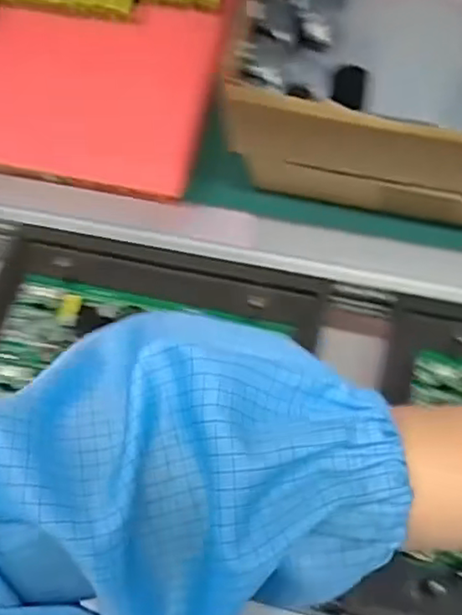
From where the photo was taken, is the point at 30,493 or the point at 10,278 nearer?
the point at 30,493

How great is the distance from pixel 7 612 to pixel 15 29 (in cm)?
51.9

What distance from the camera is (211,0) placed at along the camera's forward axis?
1.761ft

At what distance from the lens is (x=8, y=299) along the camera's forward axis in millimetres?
518

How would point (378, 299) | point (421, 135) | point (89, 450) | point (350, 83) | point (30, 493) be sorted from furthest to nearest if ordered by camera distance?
point (378, 299)
point (350, 83)
point (421, 135)
point (89, 450)
point (30, 493)

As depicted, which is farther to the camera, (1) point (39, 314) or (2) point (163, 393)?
(1) point (39, 314)

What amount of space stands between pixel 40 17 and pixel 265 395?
0.485m

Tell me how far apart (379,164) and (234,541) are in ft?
1.070

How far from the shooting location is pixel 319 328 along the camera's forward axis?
49.6 centimetres

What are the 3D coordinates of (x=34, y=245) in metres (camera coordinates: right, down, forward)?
(-0.159, -0.050, 0.530)

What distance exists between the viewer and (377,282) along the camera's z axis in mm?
513

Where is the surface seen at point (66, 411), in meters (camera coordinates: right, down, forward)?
(-0.058, 0.037, 0.226)

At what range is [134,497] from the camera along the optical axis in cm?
20.3

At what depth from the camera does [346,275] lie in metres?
0.518

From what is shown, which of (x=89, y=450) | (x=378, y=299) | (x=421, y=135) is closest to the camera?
(x=89, y=450)

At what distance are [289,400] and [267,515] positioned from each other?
0.042 m

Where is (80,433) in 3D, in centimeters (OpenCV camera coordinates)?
(-5.2, 4.4, 22.2)

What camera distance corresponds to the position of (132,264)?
1.739 ft

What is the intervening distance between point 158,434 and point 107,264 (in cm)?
32.7

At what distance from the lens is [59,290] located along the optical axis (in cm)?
51.1

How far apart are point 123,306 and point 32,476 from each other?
1.011ft

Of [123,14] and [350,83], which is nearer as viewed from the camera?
[350,83]

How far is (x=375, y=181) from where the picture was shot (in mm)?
469
